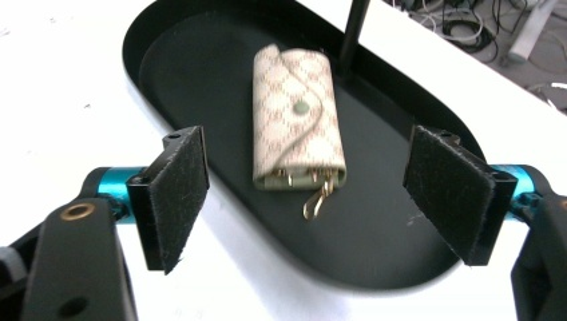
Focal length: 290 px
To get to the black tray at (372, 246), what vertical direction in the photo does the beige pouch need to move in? Down.
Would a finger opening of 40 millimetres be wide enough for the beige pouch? No.
